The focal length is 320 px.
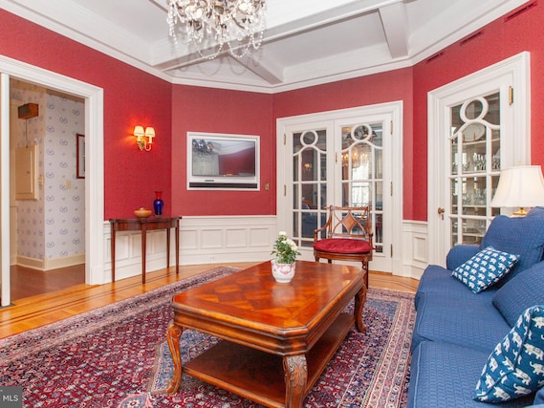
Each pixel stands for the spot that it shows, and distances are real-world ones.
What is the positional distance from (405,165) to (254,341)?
11.4ft

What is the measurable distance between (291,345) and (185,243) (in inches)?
143

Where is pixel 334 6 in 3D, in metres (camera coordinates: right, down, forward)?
(0.57, -1.83, 3.02)

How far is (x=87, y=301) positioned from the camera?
9.90 feet

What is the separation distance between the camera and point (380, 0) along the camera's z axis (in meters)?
2.95

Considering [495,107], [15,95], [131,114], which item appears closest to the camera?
[495,107]

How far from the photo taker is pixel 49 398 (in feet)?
5.05

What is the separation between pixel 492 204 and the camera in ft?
8.14

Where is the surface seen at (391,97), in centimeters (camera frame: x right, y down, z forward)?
(154, -137, 425)

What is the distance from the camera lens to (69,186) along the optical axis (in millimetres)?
4769

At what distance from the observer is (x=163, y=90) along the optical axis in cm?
456

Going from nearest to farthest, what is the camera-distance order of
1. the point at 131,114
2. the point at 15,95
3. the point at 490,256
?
the point at 490,256 → the point at 131,114 → the point at 15,95

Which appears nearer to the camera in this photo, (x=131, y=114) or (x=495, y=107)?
(x=495, y=107)

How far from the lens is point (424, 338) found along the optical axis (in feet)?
4.84

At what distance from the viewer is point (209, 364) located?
1628 mm

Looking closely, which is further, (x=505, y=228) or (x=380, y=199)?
(x=380, y=199)

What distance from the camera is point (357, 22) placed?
3.63 m

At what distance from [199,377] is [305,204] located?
3.57 m

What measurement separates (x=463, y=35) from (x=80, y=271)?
5311 millimetres

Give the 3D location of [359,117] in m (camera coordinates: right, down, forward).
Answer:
(1.18, -1.18, 4.45)

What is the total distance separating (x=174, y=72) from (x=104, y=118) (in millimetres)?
1340

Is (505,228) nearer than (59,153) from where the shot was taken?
Yes

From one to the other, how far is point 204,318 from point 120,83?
3.50m
